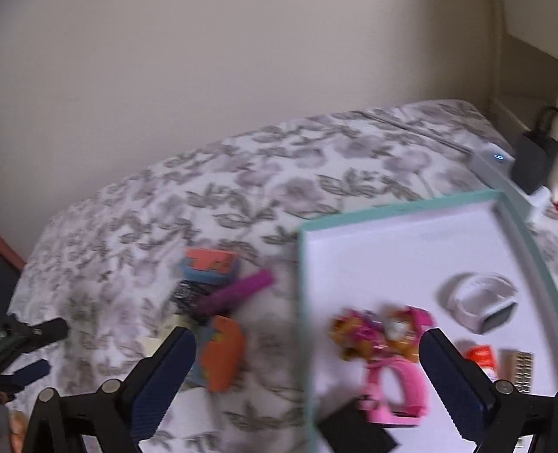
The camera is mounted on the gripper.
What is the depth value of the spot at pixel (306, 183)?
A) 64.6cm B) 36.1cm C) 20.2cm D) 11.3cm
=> B
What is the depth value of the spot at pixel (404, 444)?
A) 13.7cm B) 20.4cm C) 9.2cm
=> A
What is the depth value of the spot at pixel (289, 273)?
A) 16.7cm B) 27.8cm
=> B
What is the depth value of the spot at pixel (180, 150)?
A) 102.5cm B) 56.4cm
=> B
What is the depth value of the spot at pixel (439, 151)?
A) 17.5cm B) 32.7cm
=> B
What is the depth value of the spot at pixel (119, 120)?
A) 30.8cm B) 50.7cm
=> B
